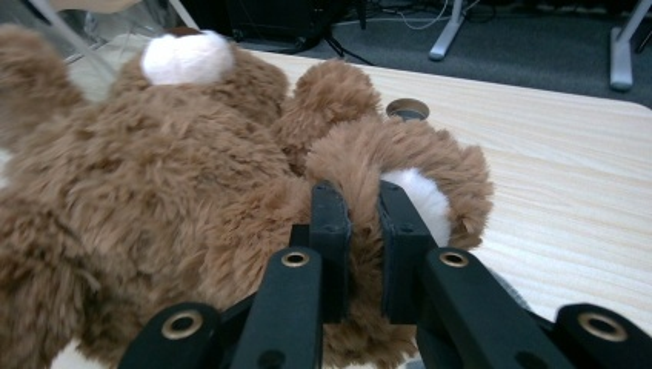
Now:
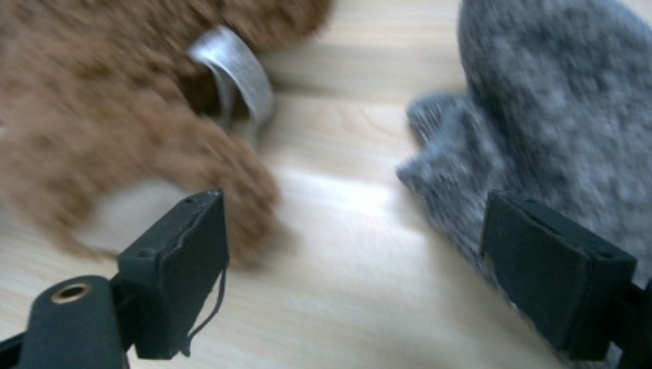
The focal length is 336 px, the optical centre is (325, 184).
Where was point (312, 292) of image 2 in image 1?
out of view
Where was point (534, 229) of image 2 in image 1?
on the gripper
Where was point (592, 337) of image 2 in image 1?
on the gripper
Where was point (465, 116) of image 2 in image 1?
out of view
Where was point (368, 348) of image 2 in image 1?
out of view
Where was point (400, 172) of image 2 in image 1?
out of view
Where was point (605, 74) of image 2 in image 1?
out of view
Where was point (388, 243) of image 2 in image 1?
out of view
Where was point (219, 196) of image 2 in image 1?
on the gripper
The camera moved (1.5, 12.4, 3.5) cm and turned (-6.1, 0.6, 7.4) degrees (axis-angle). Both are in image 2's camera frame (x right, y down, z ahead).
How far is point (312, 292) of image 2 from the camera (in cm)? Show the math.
Match in image 1: out of view, so can't triangulate
Depth by eye ≈ 14.8 cm
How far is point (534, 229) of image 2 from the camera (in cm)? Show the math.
Match in image 1: it moves with the camera, so can't triangulate
Depth by eye ≈ 7.3 cm
